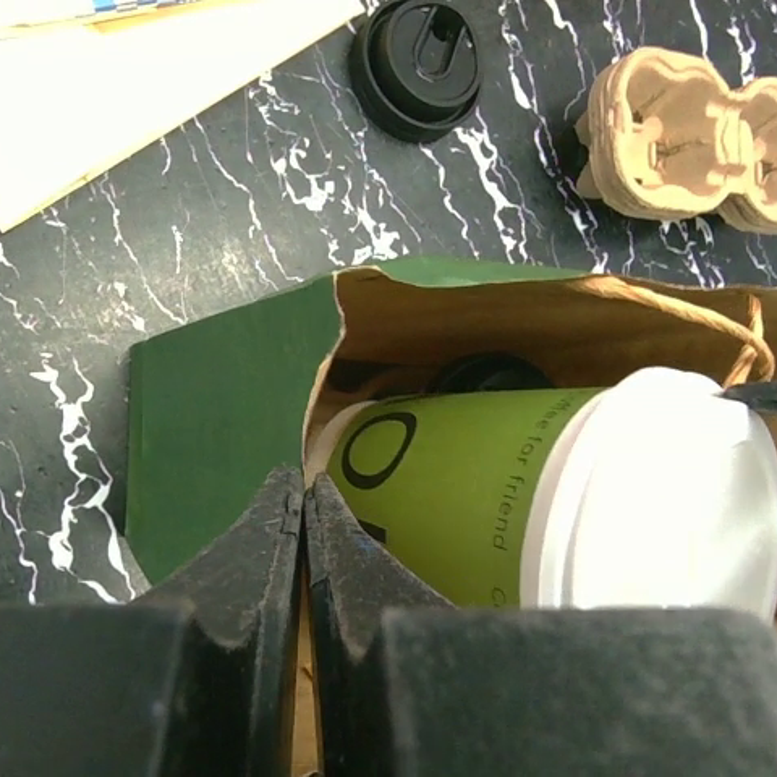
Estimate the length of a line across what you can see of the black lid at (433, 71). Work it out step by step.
Physical size ~ 8.3 cm
Opposite edges: (352, 71), (479, 71)
Size in pixels = 479 - 352 = 127 px
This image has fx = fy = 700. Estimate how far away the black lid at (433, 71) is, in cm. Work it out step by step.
Depth = focal length * physical size / size in pixels = 700 * 8.3 / 127 = 45.7 cm
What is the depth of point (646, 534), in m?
0.145
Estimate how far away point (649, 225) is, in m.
0.536
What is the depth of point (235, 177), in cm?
41.8
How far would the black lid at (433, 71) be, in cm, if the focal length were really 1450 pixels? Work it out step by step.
Depth = focal length * physical size / size in pixels = 1450 * 8.3 / 127 = 94.8 cm
